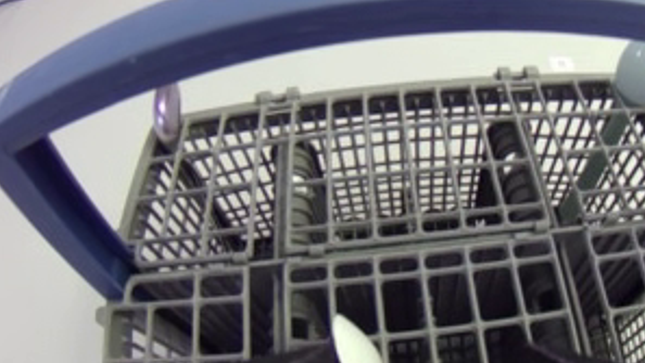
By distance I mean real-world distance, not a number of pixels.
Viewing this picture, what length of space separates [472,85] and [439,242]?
7.3 centimetres

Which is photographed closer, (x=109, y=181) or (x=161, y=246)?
(x=161, y=246)

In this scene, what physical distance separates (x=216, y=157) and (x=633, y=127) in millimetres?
164

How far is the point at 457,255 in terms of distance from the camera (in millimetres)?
148

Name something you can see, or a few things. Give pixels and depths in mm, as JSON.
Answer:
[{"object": "blue handle", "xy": [411, 3], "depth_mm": 72}]

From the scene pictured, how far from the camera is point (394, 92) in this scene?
0.635ft

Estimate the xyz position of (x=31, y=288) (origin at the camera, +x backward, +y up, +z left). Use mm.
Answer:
(-319, -71, 224)

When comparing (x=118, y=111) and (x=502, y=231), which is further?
(x=118, y=111)

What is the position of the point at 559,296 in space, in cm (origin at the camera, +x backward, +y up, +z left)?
(-13.9, -3.6, -7.4)

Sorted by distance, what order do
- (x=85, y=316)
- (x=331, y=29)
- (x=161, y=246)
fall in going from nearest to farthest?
(x=331, y=29) → (x=161, y=246) → (x=85, y=316)

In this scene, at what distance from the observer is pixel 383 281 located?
0.145 m

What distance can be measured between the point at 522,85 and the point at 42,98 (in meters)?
0.173

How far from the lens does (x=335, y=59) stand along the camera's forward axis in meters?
0.387

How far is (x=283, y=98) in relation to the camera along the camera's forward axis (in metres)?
0.203

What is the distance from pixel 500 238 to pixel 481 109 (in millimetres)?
65

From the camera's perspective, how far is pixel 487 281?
147 mm

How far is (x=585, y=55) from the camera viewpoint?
0.354 meters

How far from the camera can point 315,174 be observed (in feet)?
0.609
